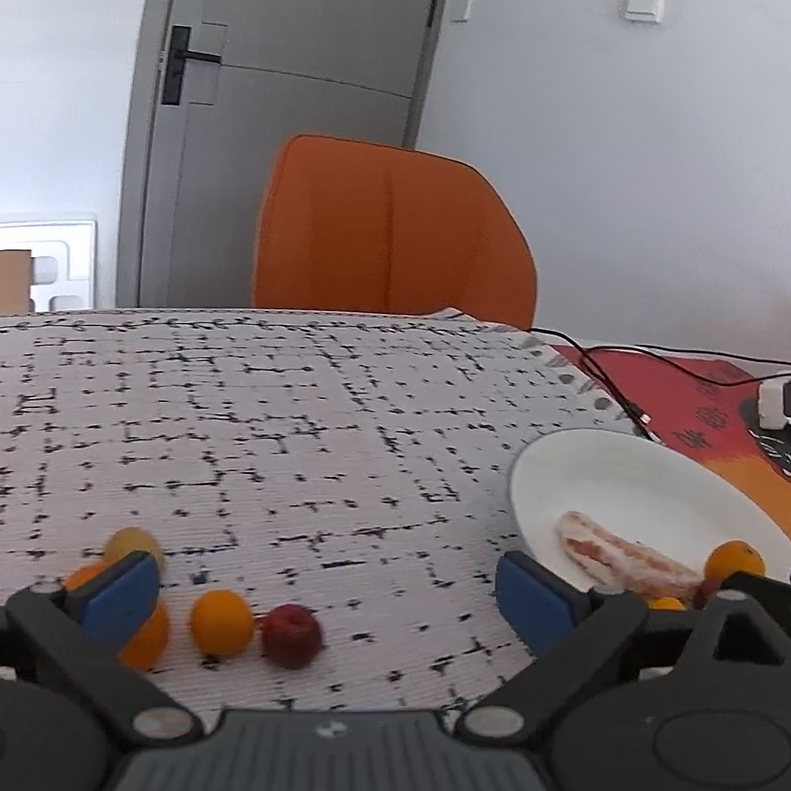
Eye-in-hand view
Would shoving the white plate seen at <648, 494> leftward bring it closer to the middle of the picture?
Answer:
Yes.
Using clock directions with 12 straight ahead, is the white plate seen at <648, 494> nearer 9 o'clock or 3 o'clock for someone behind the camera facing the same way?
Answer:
3 o'clock.
